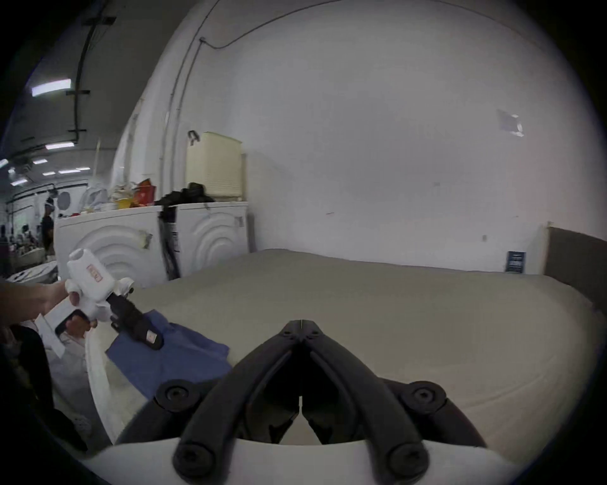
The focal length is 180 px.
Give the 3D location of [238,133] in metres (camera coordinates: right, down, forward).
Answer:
(-0.573, -0.966, 1.324)

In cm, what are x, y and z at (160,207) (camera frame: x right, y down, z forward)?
(-67.1, -16.4, 65.6)

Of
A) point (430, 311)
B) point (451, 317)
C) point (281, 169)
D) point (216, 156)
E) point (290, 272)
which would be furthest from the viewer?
point (281, 169)

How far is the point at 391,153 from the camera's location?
0.866 metres

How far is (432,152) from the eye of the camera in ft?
2.478

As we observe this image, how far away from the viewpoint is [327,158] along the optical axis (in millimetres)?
1044

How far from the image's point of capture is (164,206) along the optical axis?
76.2 centimetres

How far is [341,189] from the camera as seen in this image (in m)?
1.043

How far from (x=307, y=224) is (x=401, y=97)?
1.048 metres

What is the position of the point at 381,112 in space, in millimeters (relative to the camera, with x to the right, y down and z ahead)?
(466, -784, 831)

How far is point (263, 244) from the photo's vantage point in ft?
4.560

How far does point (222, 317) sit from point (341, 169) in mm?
986

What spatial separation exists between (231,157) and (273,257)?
77.1cm

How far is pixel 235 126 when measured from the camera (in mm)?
1329

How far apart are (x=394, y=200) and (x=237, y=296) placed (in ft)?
2.999

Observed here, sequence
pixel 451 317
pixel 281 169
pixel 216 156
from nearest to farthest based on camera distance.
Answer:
pixel 451 317
pixel 216 156
pixel 281 169

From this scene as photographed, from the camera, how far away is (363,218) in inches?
39.87

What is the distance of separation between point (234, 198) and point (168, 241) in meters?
0.567

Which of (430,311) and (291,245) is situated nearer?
(430,311)

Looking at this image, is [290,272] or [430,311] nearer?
[430,311]

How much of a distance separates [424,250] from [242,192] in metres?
1.301

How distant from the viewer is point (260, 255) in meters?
1.143

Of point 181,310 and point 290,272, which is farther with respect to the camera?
point 290,272
